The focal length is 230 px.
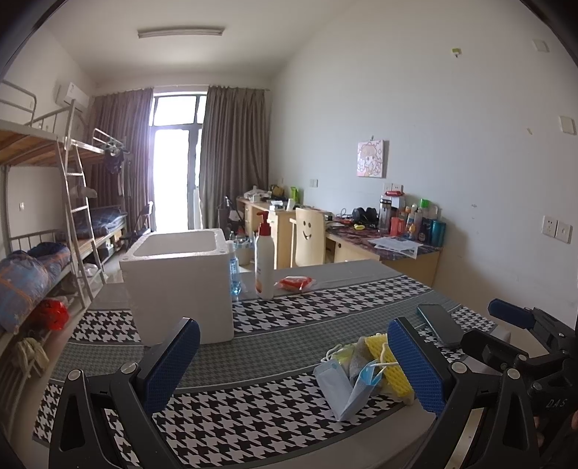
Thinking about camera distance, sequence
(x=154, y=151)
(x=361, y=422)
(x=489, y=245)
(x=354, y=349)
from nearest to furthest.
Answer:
(x=361, y=422) → (x=354, y=349) → (x=489, y=245) → (x=154, y=151)

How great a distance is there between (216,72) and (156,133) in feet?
4.754

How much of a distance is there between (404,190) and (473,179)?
50.1 cm

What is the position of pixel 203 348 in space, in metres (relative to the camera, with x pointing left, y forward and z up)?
(0.138, 0.313, -0.180)

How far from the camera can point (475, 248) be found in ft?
2.949

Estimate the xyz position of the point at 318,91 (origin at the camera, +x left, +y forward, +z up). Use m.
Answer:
(-0.325, 2.190, 1.622)

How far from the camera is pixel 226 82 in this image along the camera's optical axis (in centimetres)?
319.8

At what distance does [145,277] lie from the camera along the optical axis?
0.267 meters

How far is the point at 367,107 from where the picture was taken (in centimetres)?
156.4

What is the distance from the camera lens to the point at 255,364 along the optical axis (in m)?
0.293

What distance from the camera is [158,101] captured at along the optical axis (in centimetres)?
294.0

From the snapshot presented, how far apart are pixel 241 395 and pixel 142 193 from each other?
368.8 cm

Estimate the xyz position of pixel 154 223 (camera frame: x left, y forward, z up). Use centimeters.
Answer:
(224.6, 332.4, 21.8)

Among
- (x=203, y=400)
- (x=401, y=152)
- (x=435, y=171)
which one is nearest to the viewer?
(x=203, y=400)

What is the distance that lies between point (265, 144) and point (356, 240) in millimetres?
3178

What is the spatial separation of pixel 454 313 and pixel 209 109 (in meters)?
3.991

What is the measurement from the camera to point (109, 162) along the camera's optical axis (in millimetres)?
2023

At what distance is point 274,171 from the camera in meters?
3.517

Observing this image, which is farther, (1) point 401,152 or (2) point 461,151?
(1) point 401,152

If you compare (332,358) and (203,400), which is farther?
(332,358)

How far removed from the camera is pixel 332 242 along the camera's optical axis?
1281 millimetres

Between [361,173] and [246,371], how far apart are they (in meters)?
1.716

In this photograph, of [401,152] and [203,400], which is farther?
[401,152]
